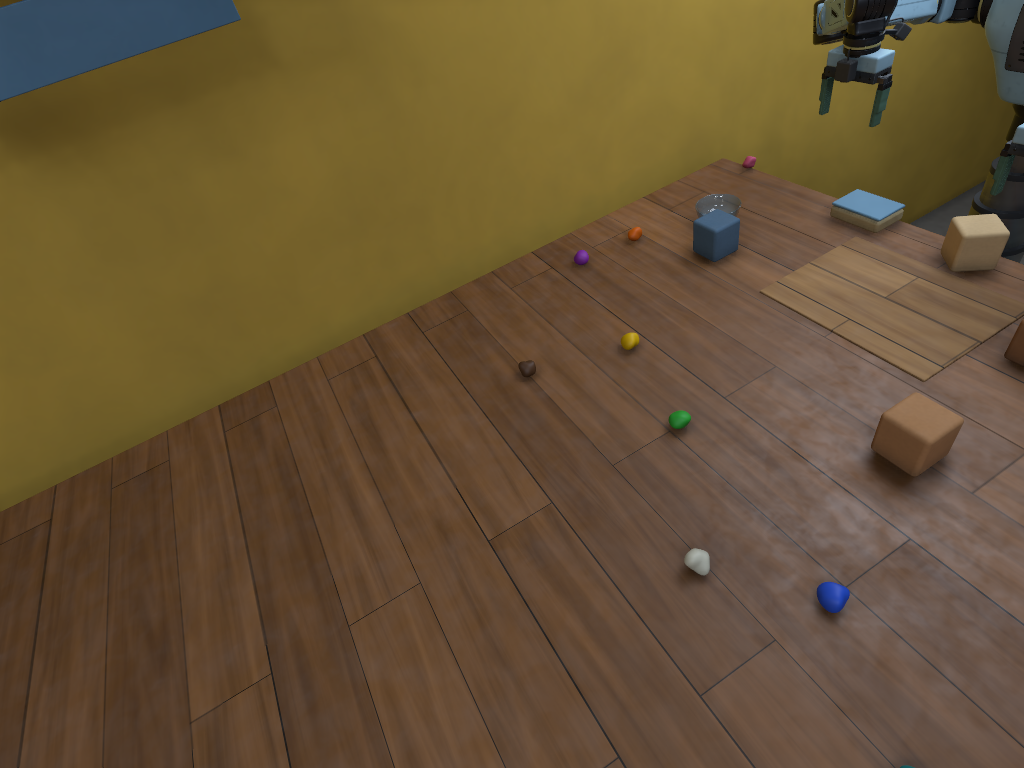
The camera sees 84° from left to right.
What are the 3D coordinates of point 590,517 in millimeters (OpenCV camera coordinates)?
(133, 226, 964)

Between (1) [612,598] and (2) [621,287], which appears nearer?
(1) [612,598]

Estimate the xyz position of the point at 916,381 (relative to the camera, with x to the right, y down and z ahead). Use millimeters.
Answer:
(725, -4, 1021)

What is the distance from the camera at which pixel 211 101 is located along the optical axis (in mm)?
1140

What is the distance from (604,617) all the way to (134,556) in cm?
91.9

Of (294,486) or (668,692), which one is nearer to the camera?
(668,692)

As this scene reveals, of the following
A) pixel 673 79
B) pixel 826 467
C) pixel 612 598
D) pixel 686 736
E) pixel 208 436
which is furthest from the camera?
pixel 673 79

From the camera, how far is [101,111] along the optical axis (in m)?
1.07

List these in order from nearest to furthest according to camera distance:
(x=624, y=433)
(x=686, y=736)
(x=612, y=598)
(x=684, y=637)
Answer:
1. (x=686, y=736)
2. (x=684, y=637)
3. (x=612, y=598)
4. (x=624, y=433)

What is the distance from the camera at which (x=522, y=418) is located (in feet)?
3.80

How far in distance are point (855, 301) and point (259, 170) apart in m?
1.31

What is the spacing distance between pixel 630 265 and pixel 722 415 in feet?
1.79

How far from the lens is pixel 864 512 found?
87.0 cm

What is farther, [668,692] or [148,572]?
[148,572]

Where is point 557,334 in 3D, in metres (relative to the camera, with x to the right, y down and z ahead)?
(0.106, -0.115, 1.325)

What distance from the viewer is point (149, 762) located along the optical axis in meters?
0.83

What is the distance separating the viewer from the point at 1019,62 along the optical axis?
1245mm

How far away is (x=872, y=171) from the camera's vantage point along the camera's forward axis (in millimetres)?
2303

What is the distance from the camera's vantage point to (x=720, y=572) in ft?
2.79

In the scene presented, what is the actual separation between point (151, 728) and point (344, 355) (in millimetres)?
839

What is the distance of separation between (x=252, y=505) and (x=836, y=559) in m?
1.04

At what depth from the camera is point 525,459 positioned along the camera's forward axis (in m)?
1.08

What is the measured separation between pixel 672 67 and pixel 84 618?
1888mm
